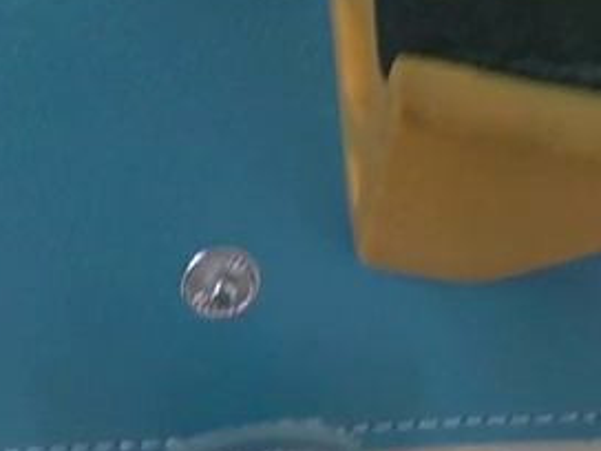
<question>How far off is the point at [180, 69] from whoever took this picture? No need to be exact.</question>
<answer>Looks like 0.08 m.</answer>
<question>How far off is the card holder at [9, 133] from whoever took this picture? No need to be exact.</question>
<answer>Looks like 0.08 m.</answer>
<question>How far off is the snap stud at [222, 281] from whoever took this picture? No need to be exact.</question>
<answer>Looks like 0.10 m.</answer>
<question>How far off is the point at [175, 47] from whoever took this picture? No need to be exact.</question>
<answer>Looks like 0.08 m.</answer>
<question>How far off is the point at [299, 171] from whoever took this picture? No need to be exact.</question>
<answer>Looks like 0.09 m.</answer>
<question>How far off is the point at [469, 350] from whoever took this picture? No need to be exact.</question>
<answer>Looks like 0.11 m.</answer>
